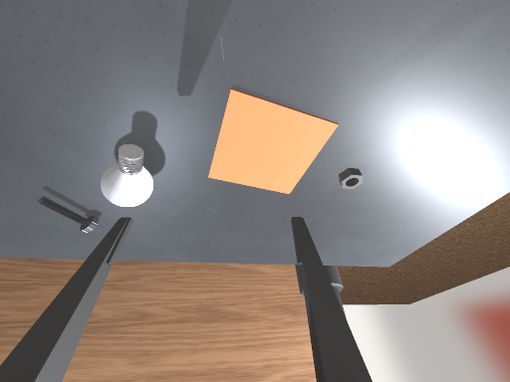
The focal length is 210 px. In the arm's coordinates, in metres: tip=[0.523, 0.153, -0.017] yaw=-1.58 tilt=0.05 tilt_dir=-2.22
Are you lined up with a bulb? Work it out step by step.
Bulb: at (127, 178)
Where the gripper would land: (219, 154)
Gap right in the image ~ -0.069 m
Gap up in the image ~ -0.001 m
Image right, in the arm's axes = (cos(yaw), sin(yaw)) = (cos(-1.58), sin(-1.58)) = (-0.009, -1.000)
Image up, in the arm's axes = (-sin(yaw), cos(yaw)) = (1.000, -0.009)
Move = gap right * image right + gap up * image up = -0.069 * (-0.009, -1.000) + (-0.001) * (1.000, -0.009) = (0.000, 0.069) m
Target = tip + move = (0.523, 0.153) + (0.000, 0.069) = (0.523, 0.222) m
Length of the move = sqrt(0.000**2 + 0.069**2) = 0.069 m
Lined up (within 0.02 m)? 0.069 >= 0.02, so no
